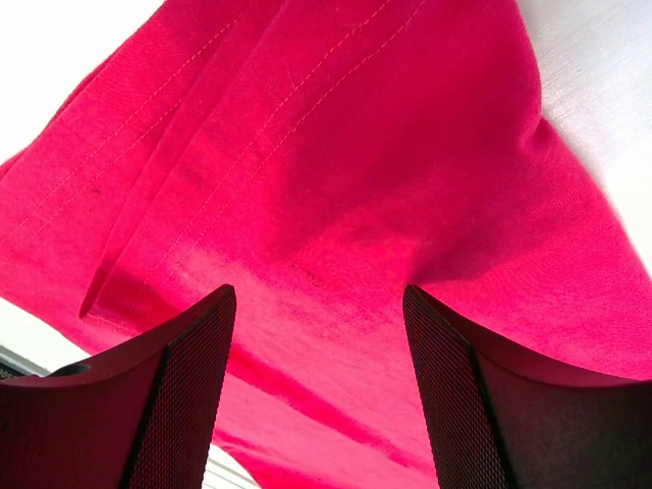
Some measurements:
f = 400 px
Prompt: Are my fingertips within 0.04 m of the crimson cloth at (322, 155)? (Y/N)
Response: N

